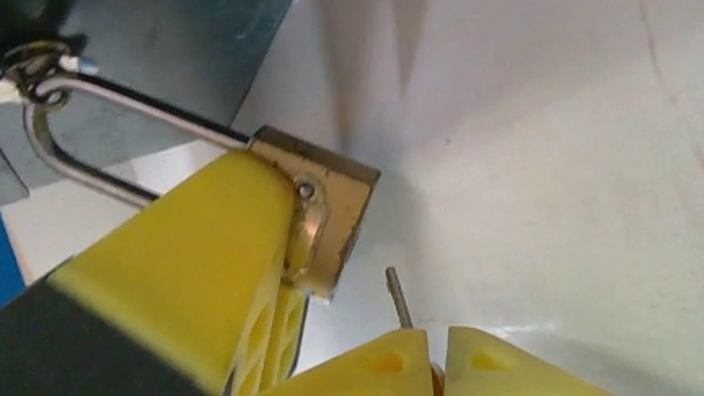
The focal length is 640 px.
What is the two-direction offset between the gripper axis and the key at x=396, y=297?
0.010 m to the left, 0.031 m down
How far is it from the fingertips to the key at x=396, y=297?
approx. 0.060 m
